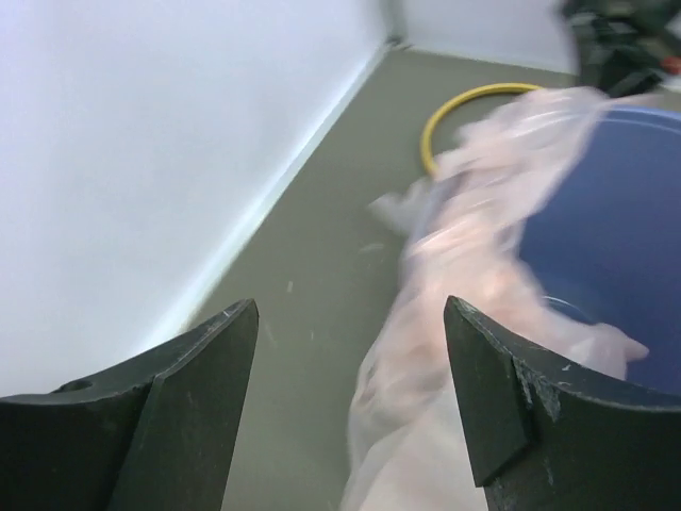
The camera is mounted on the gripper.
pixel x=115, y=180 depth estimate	50.7cm
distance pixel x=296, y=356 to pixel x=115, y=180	32.3cm
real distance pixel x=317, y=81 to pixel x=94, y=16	39.8cm
